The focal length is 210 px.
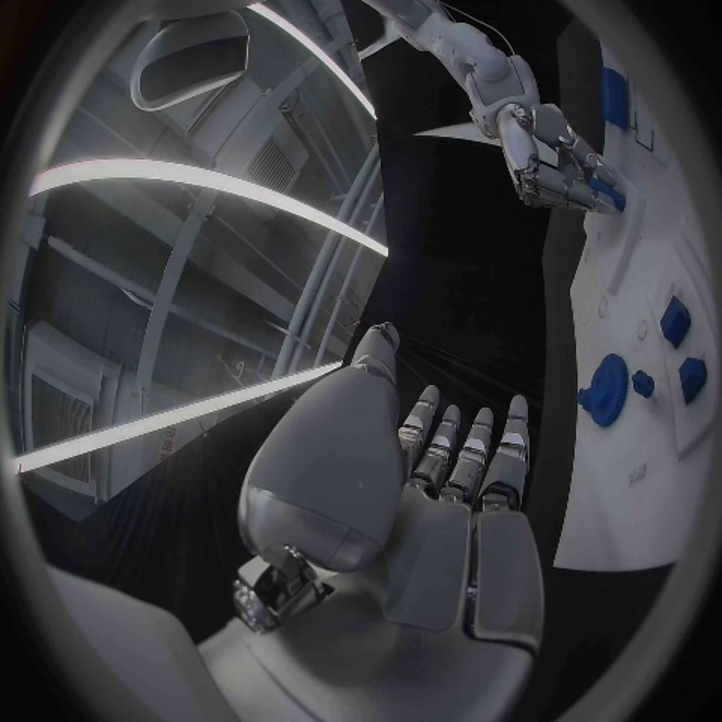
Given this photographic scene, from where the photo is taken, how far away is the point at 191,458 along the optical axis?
2.065ft
